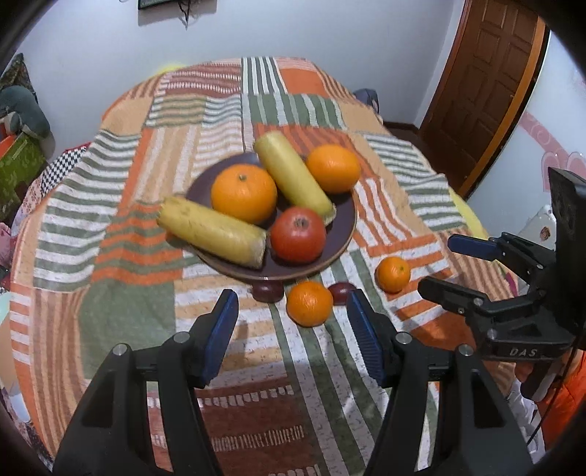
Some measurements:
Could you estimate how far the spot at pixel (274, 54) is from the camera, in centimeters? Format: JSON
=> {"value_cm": 100.3}
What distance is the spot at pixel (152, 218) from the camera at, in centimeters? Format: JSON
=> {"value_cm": 23.0}
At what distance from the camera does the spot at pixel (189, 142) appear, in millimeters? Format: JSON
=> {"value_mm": 319}
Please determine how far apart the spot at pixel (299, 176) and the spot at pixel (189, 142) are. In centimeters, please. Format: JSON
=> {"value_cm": 22.5}
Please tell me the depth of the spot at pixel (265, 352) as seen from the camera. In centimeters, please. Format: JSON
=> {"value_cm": 15.5}
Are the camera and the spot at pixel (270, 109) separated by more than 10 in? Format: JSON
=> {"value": true}
